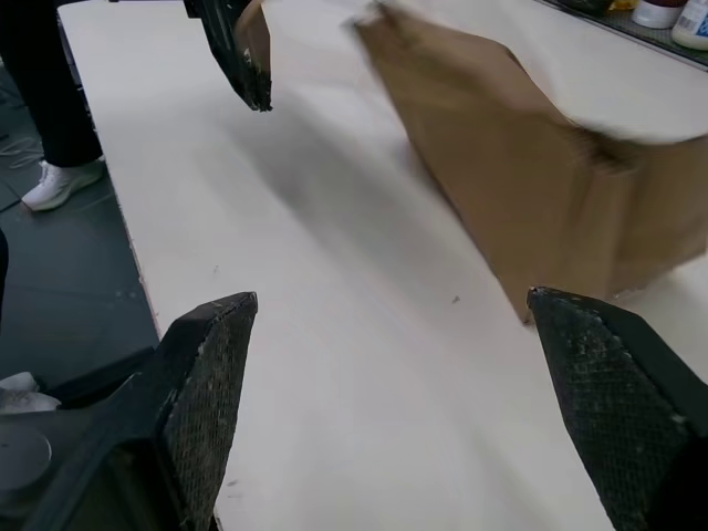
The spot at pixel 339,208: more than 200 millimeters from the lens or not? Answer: Yep.
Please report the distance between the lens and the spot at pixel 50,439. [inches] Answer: I'd say 13.5 inches.
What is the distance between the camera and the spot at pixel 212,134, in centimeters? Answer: Close to 37.0 centimeters.
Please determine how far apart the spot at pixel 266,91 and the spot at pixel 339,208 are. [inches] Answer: roughly 3.9 inches
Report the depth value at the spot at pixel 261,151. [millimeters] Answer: About 355 millimeters from the camera.
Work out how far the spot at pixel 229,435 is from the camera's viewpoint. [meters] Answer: Around 0.082 meters.
